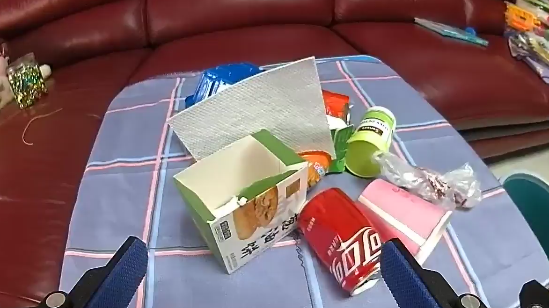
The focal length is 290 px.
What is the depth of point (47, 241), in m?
0.326
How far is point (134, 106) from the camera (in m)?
0.509
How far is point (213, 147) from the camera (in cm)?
26.3
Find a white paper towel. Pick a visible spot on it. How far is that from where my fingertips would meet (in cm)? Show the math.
Where the fingertips would meet: at (261, 236), depth ≈ 13.1 cm
White paper towel: at (281, 99), depth ≈ 24.8 cm
Forward = object depth - fingertip depth = 24.8 - 13.1 = 11.7 cm
Right of the fingertips ≈ 1.8 cm
Down from the fingertips ≈ -8.9 cm
Distance = √(forward² + right² + down²) = √(11.7² + 1.8² + (-8.9)²) = 14.8 cm
